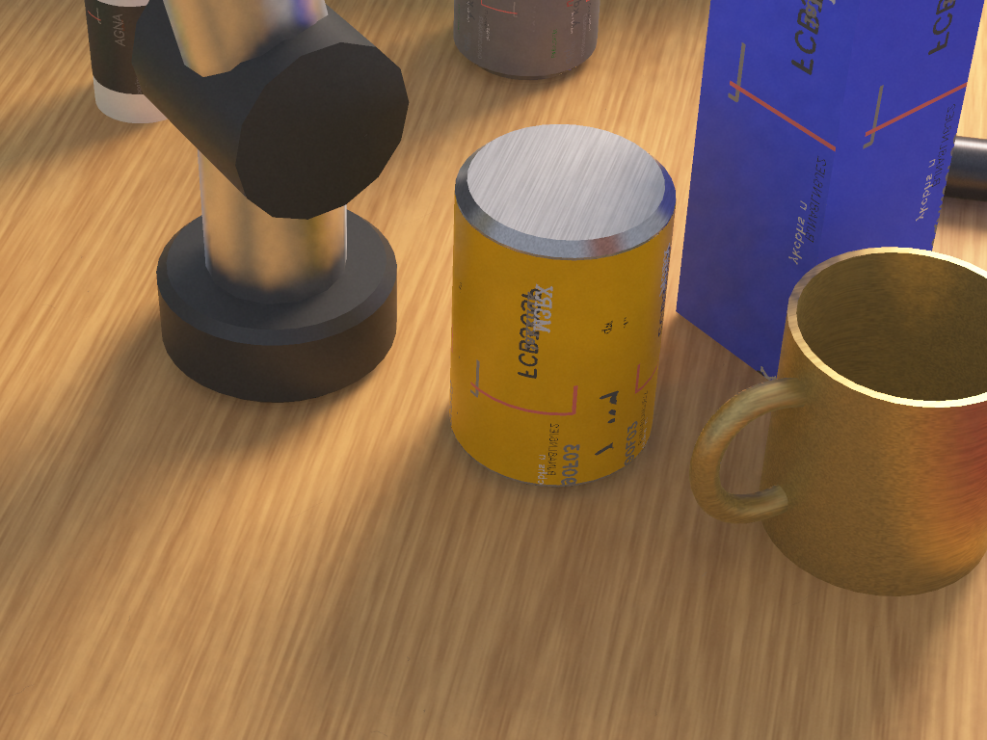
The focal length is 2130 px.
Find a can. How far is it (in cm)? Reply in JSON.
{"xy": [558, 303], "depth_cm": 69.6}
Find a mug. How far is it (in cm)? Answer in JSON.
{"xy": [860, 448], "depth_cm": 68.2}
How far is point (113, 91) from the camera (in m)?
0.911
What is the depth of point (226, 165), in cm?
71.4
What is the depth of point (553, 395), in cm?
72.2
